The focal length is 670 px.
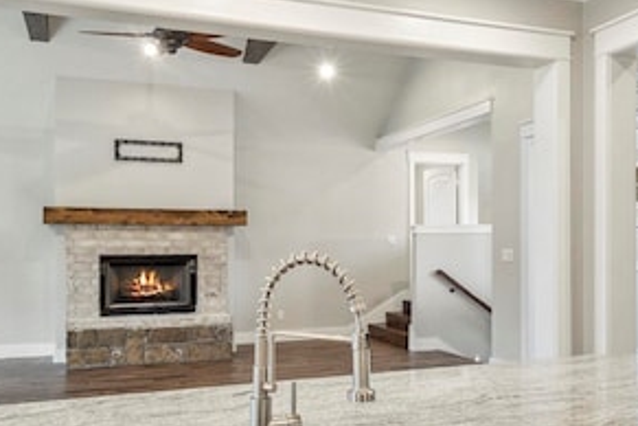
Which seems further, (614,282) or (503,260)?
(503,260)

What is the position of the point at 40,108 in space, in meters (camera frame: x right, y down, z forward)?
(-2.96, -1.08, 7.51)

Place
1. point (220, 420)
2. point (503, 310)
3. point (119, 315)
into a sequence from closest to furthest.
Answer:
point (220, 420)
point (503, 310)
point (119, 315)

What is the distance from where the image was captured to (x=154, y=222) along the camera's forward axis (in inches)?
287

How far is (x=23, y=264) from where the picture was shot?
7617mm

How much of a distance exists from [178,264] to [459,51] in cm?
463

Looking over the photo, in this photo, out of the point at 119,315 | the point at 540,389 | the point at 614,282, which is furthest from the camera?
the point at 119,315

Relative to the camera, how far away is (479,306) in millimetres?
7391

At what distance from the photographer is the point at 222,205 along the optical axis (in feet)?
25.4

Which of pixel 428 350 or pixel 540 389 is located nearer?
pixel 540 389

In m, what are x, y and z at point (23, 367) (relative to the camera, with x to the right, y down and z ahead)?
(-2.97, 1.58, 6.86)

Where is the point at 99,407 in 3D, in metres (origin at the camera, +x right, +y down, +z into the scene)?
(-0.53, 0.47, 1.63)

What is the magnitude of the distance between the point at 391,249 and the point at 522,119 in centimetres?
382

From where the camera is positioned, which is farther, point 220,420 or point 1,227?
point 1,227

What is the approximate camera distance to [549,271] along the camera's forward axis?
3.96 metres

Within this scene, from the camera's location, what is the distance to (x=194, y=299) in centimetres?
746

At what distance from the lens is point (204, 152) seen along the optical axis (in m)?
7.72

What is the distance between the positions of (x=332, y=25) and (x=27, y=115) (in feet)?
16.8

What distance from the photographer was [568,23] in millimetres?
4017

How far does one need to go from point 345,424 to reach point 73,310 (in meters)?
6.13

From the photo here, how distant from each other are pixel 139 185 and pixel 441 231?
3340 millimetres

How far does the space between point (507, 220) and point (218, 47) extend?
2783 millimetres

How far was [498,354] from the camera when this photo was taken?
18.8ft
